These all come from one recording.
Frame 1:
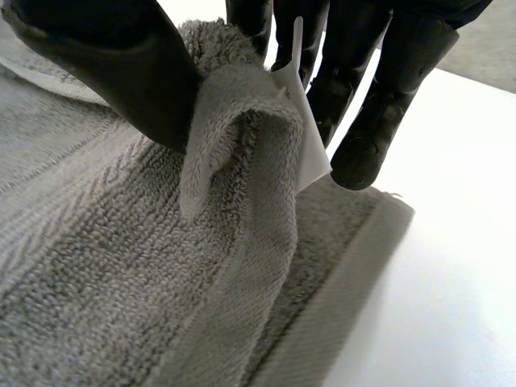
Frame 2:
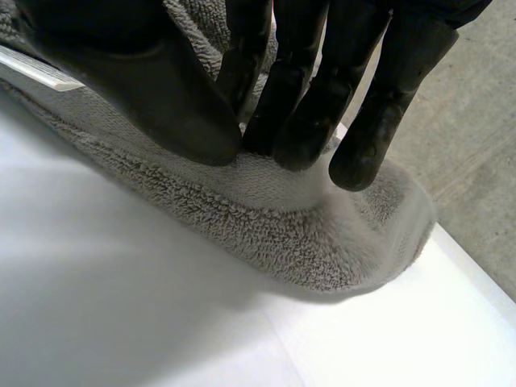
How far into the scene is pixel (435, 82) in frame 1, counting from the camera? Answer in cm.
From the look of it, pixel (435, 82) in frame 1 is 44.0 cm from the camera.
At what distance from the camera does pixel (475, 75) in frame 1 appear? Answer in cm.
The photo places pixel (475, 75) in frame 1 at a depth of 47.5 cm.
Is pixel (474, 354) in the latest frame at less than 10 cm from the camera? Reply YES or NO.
NO
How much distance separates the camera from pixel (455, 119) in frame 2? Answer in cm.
The camera sees pixel (455, 119) in frame 2 at a depth of 57.6 cm.
